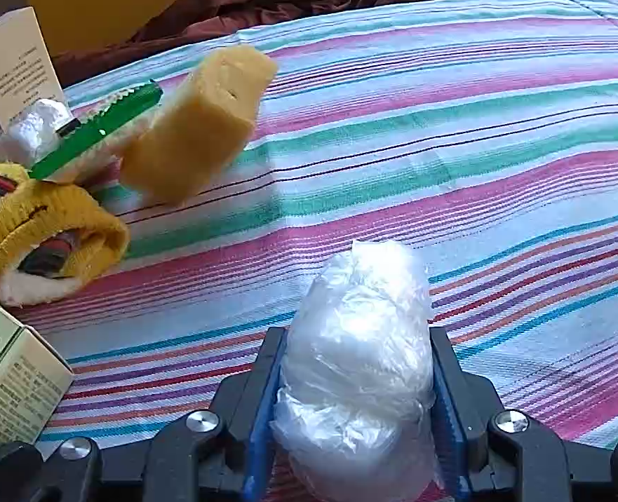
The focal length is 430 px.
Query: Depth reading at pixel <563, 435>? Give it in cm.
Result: It's about 9.8 cm away.
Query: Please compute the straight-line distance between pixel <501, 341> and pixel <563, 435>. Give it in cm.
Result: That's roughly 3.6 cm.
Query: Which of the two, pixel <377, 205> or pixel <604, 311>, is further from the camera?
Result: Pixel <377, 205>, I'd say.
